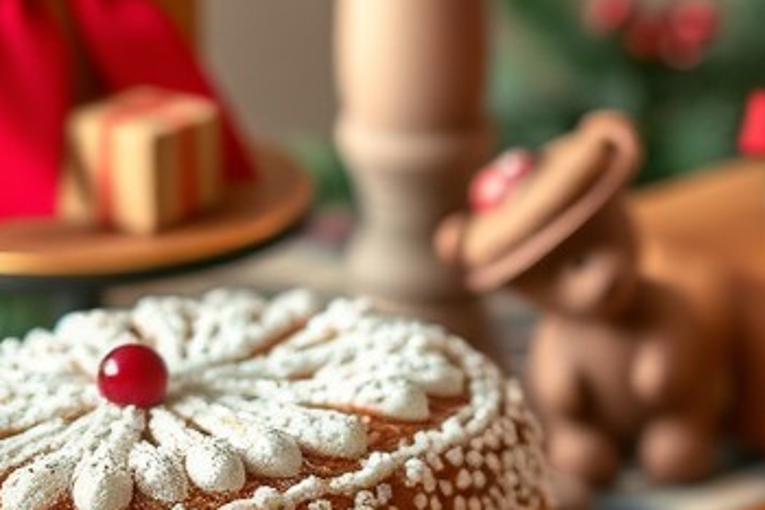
the chocolate bear figurine camera depth: 142 cm
sensor-to-spot at (733,434) distance: 150 cm
real distance the chocolate bear figurine @ (593,311) to the spot at (733,434): 10 cm
the spot at (355,357) distance to camera: 123 cm
estimated depth of the spot at (42,211): 138 cm
depth of the spot at (130,198): 137 cm
